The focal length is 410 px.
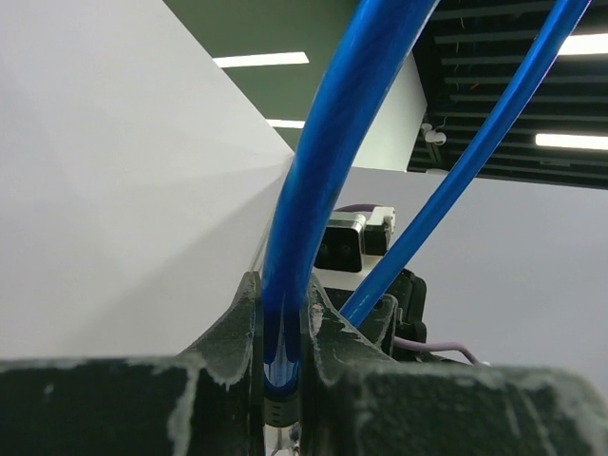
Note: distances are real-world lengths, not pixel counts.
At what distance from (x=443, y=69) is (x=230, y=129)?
191.5 cm

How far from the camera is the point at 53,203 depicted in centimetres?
70.1

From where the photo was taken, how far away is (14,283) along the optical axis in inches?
26.37

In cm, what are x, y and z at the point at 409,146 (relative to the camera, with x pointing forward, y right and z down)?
(270.8, 69.1, -53.1)

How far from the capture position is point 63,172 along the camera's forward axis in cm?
70.5

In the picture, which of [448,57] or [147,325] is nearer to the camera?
[147,325]

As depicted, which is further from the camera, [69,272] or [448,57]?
[448,57]

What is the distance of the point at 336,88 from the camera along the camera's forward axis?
7.7 cm

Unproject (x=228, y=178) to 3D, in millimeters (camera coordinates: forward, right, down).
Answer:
(1061, -196, -129)

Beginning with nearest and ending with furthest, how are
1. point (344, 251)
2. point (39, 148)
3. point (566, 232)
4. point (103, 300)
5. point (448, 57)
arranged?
point (344, 251) < point (39, 148) < point (103, 300) < point (566, 232) < point (448, 57)

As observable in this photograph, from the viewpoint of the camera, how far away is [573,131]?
2.65m

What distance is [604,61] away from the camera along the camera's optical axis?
2084 millimetres

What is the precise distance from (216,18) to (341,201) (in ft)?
5.84

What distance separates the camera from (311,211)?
9.0 cm

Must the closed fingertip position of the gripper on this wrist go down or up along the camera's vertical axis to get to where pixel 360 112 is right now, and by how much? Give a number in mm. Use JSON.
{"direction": "up", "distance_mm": 41}

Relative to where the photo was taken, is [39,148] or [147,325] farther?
[147,325]

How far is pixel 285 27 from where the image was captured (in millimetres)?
2543

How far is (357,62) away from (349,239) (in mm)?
234

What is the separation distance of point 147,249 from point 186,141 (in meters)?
0.26

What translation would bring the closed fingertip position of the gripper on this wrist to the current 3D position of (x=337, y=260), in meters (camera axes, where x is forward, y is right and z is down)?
(0.170, 0.033, 0.006)

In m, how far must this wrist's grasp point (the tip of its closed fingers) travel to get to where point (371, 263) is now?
0.17

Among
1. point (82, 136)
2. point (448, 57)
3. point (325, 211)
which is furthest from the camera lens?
point (448, 57)

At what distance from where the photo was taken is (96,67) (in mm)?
723

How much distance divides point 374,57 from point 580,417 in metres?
0.06

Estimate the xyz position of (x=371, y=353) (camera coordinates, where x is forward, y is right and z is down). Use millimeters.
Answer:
(80, 13, 24)

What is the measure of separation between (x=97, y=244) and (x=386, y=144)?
191.2 cm

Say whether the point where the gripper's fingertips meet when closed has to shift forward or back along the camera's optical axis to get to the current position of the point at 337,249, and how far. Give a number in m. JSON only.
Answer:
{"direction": "forward", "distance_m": 0.164}
